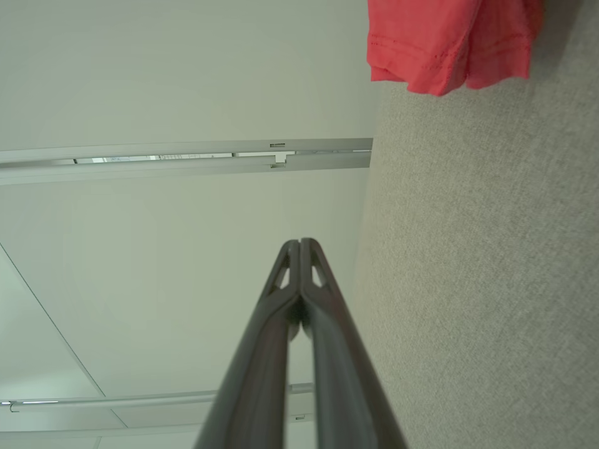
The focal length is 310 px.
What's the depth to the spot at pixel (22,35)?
52.8 centimetres
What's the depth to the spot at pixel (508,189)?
17.1 centimetres
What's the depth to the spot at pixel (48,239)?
71.6 centimetres
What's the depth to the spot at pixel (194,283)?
81.9 centimetres
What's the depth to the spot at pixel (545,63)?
14.5 centimetres
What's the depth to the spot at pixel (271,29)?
55.2 centimetres
